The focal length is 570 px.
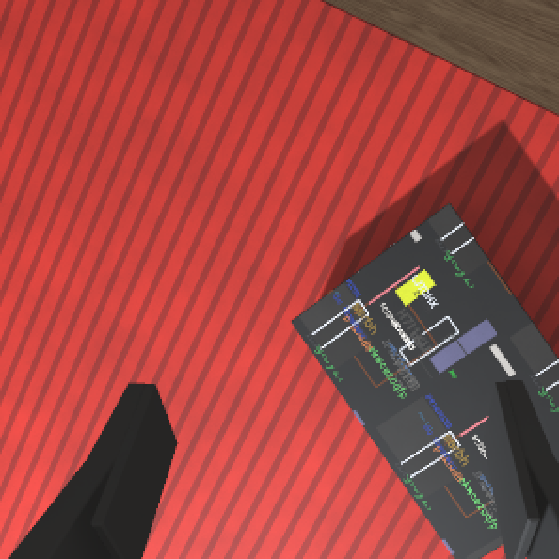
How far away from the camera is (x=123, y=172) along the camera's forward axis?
49.0 centimetres

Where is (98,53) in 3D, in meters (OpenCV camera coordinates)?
(-0.132, -0.166, 0.502)

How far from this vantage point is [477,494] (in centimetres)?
33.6

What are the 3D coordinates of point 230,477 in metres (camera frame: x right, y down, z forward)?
(-0.038, 0.159, 0.445)

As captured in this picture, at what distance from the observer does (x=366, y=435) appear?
0.41m

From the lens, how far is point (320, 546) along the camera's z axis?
41.6 centimetres

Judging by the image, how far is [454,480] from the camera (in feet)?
1.12

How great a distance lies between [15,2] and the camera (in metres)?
0.53

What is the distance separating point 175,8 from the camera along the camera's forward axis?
1.583ft

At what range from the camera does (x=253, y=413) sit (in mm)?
442

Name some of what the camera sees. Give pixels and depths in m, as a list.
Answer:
- box (441, 373): 0.350 m
